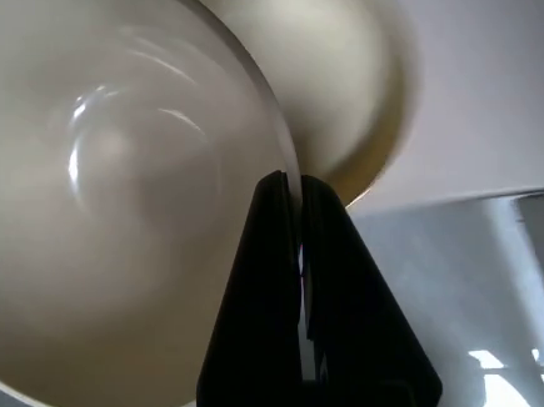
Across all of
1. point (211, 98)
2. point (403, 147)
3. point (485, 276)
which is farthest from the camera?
point (485, 276)

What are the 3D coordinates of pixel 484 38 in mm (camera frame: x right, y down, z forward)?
(110, -86, 214)

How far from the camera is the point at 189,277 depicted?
0.18 metres

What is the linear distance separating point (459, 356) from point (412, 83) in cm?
49.5

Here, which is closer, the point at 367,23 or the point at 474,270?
the point at 367,23

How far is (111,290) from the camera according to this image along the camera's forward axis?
18.4cm

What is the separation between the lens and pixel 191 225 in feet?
0.59

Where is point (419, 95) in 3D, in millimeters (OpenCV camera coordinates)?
(78, -58, 220)

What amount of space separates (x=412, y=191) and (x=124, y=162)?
0.14m

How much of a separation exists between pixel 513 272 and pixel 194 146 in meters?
0.55

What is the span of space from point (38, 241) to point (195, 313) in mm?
80

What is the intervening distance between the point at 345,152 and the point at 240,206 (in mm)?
84

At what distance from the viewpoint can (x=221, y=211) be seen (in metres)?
0.17

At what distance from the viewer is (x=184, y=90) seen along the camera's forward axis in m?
0.17

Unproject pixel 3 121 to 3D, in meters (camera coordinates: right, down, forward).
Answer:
(-0.114, -0.035, 0.171)

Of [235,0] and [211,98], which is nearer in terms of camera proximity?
[211,98]

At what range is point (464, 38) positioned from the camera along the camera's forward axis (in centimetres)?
21.6

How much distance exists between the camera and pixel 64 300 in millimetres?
180

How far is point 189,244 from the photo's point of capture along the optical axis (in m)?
0.18

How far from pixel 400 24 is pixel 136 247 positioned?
182 mm

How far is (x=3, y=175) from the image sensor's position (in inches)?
6.94

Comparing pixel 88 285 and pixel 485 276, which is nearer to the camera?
pixel 88 285

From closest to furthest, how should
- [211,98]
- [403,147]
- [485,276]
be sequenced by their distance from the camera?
[211,98] < [403,147] < [485,276]
